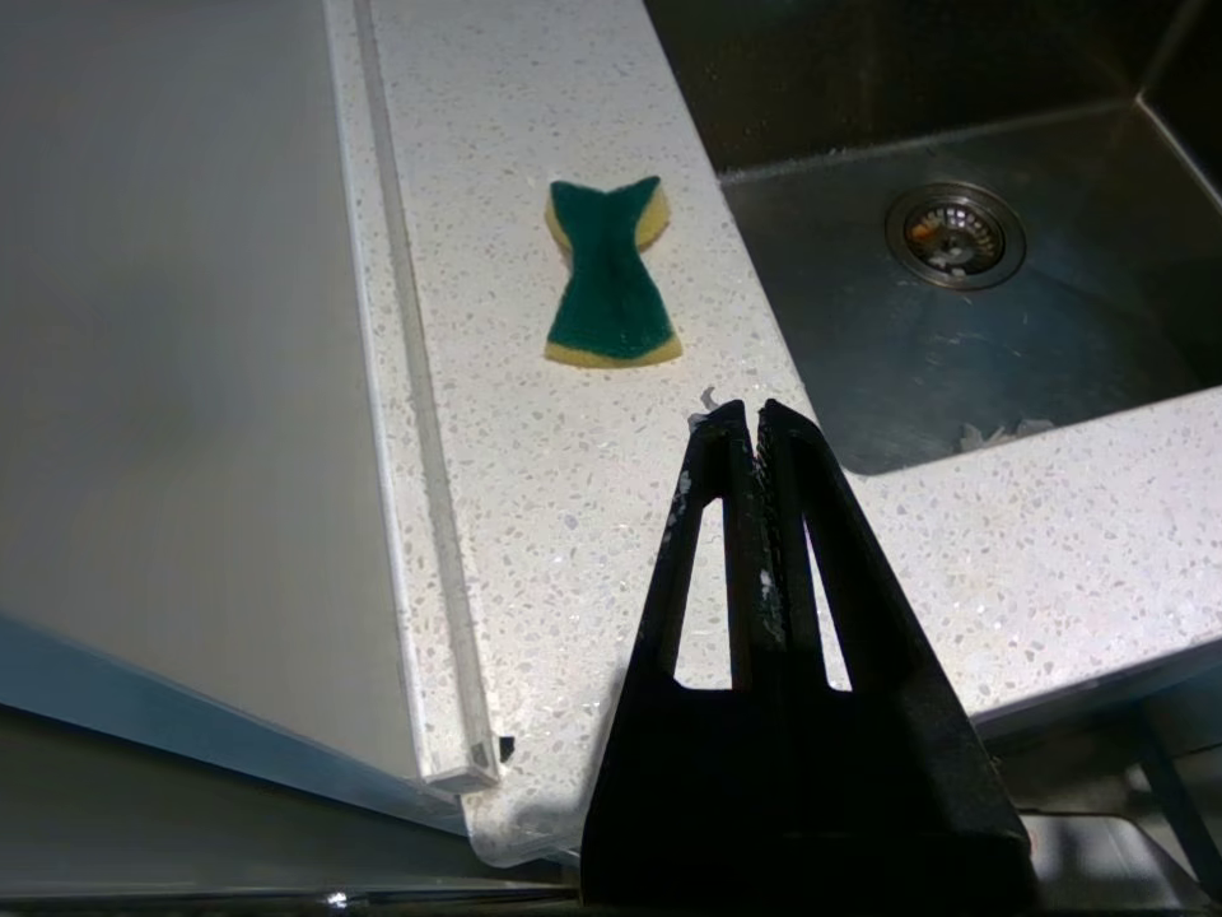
Operator: Suppose a camera move to centre the sink drain is too large. Which side of centre will the sink drain end up on, right or left?
(A) left
(B) right
Robot: A
Operator: One statement says the sink drain is right of the image centre; another says it is left. Which should be rejected, the second or the first?
(A) the second
(B) the first
Robot: A
Operator: Would the sink drain need a longer hook than the sponge to pull it in to the camera?
(A) no
(B) yes
Robot: B
